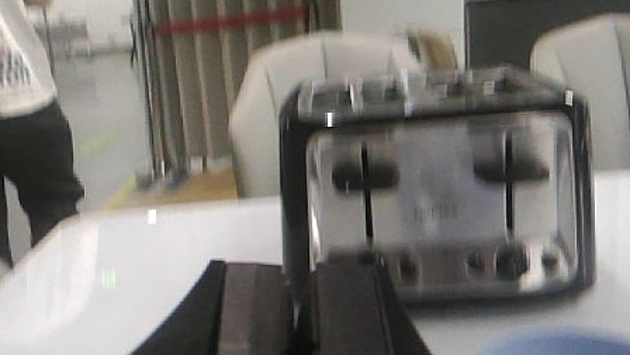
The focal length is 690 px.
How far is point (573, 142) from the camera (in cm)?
54.6
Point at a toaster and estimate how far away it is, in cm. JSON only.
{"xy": [449, 179], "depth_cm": 56.0}
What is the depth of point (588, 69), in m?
1.369
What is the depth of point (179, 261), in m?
0.760
